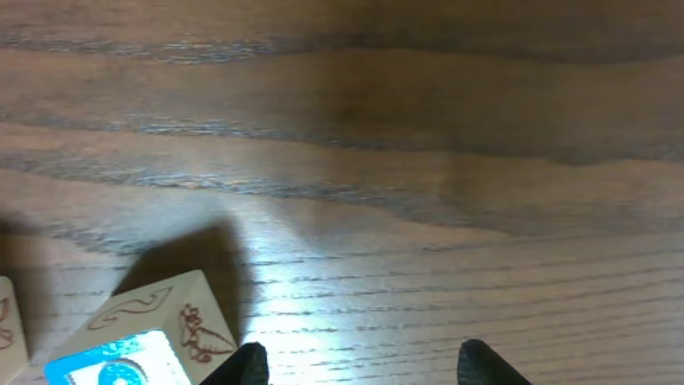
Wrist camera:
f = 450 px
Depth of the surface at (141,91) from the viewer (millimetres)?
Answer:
114
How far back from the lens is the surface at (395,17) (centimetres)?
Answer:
11.0
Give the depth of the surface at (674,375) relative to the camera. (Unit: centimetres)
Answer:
13.6
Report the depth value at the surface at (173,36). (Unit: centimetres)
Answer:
11.1
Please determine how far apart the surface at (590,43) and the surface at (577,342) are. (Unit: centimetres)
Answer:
8.6
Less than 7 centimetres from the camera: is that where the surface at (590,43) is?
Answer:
no
